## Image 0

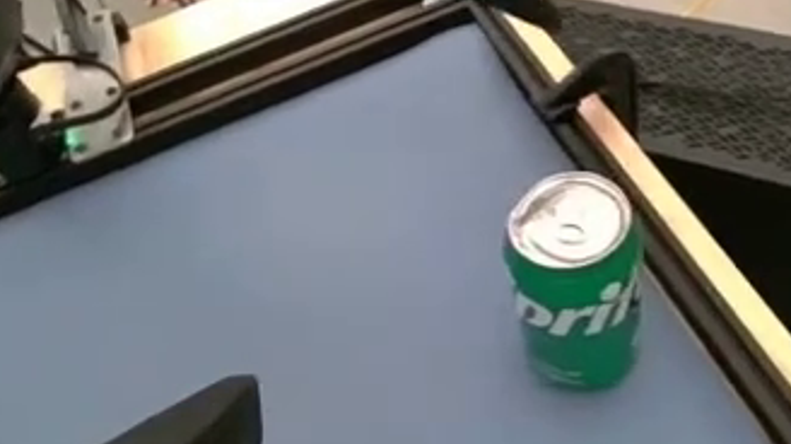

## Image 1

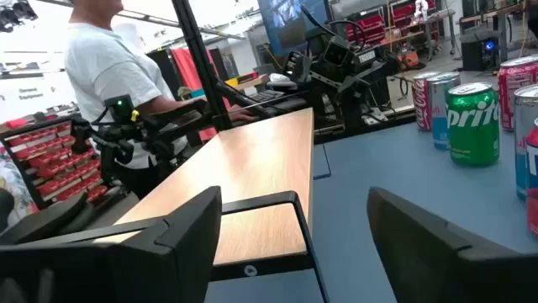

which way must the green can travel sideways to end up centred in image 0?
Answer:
left
